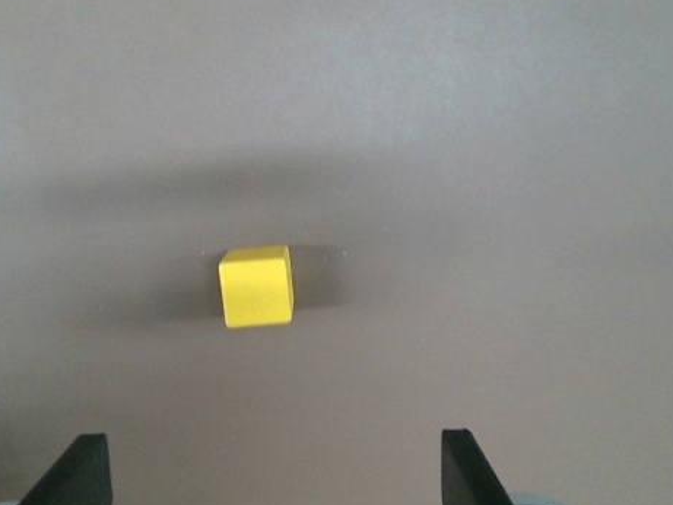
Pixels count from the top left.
point (371, 388) range from camera = 48.8 cm
point-to-point distance the block at pixel (256, 285)–point (248, 378) = 10.4 cm
the block at pixel (256, 285) range from camera = 42.3 cm
point-to-point distance point (670, 479)–point (29, 69) = 63.9 cm
farther of point (670, 479) and point (97, 113) = point (670, 479)
